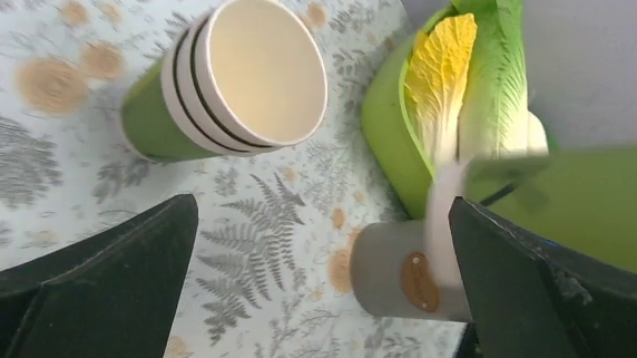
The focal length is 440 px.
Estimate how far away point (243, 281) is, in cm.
37.5
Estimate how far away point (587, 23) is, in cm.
59.1
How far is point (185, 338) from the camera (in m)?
0.328
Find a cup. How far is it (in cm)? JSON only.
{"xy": [238, 86], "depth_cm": 24.0}
